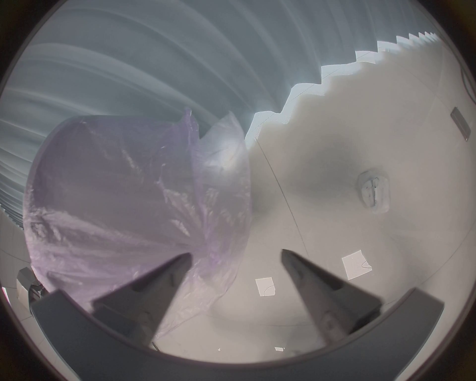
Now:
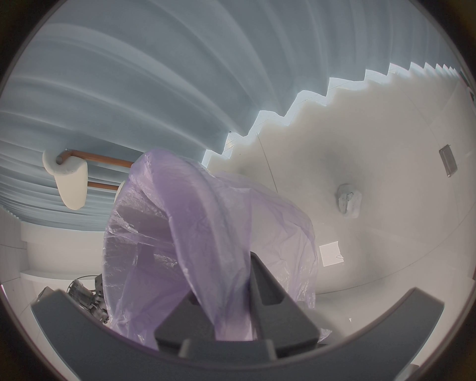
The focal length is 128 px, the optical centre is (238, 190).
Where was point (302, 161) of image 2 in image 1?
[308, 156]
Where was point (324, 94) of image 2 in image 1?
[319, 82]
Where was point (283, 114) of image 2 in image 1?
[279, 111]
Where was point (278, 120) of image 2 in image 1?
[276, 120]
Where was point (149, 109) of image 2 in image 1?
[139, 120]
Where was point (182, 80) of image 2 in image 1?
[166, 85]
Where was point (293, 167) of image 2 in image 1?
[299, 165]
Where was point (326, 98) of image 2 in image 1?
[322, 86]
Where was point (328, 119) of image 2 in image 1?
[329, 106]
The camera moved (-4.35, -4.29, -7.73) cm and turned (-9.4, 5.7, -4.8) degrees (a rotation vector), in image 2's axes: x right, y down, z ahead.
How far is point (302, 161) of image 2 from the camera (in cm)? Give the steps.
In image 1: (308, 156)
Lens distortion: too large to triangulate
Depth: about 45.9 cm
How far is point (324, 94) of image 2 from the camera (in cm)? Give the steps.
In image 1: (319, 82)
Lens distortion: too large to triangulate
Depth: about 39.8 cm
